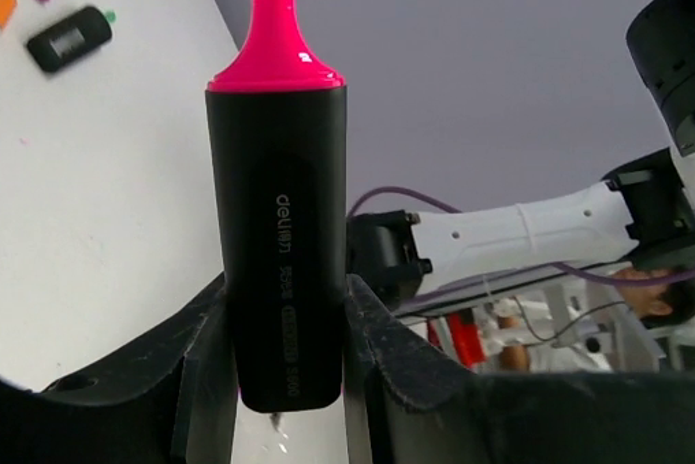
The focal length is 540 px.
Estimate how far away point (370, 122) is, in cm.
74.0
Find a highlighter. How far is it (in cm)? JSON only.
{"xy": [278, 104], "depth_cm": 9.8}
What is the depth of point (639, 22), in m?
0.280
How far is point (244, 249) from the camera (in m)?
0.110
